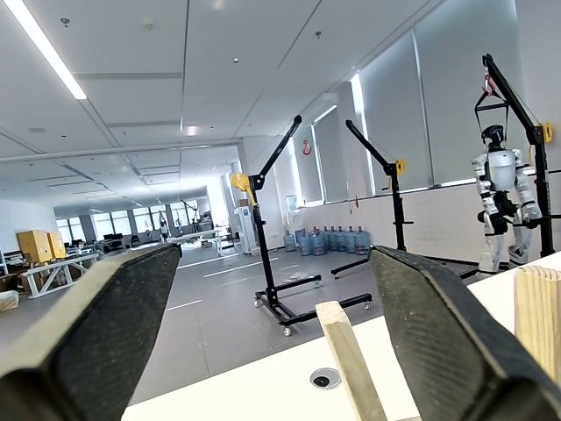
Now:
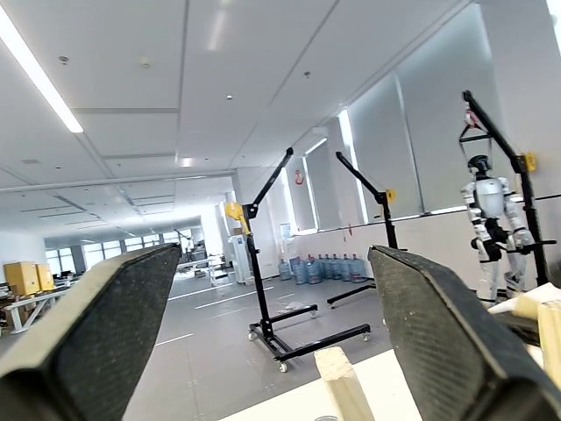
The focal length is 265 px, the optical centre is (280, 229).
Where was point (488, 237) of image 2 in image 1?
[496, 210]
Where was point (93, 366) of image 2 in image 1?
on the gripper
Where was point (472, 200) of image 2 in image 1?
[483, 172]
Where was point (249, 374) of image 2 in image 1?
[255, 336]
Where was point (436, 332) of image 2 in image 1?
on the gripper
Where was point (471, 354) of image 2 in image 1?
on the gripper
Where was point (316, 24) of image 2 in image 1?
out of view
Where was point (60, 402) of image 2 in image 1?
on the gripper
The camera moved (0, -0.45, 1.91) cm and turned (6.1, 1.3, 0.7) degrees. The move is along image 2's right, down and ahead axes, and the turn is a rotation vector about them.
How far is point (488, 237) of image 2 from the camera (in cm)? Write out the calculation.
Match in image 1: (496, 210)
Lens distortion: small
Without the rotation = (496, 210) rotated by (-6.1, -1.3, -0.7) degrees = (486, 236)
Shift in x = 486 − 488 = -2 px, too small to triangulate
Depth ≈ 179.7 cm
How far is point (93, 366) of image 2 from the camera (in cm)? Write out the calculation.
Match in image 1: it moves with the camera, so can't triangulate
Depth ≈ 6.3 cm
